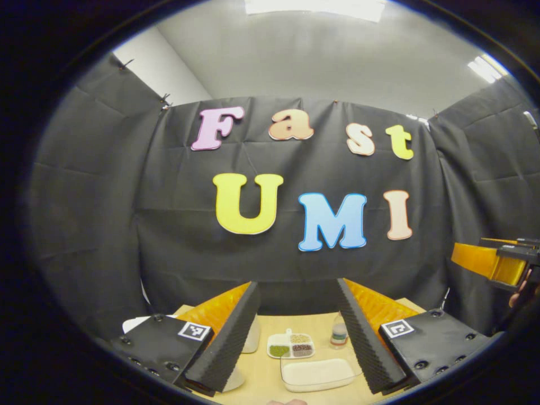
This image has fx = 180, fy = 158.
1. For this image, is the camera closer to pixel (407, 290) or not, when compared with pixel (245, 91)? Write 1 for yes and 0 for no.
1
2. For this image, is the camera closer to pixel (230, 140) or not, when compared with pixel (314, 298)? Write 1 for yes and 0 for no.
0
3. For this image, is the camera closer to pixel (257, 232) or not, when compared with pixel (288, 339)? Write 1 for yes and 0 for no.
0
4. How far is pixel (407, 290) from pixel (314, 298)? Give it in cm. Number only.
57.6
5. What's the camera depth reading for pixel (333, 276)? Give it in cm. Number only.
79.1
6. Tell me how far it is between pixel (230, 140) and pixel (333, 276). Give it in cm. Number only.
98.2
